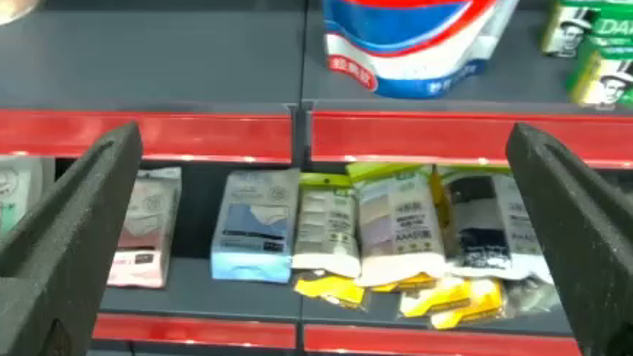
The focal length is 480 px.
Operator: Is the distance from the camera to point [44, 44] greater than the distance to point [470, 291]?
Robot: no
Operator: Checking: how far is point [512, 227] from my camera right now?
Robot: 67.8 centimetres
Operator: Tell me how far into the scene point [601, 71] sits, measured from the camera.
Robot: 36.1 centimetres
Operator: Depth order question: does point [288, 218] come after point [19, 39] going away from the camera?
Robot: yes
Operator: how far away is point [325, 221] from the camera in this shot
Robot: 75.9 centimetres
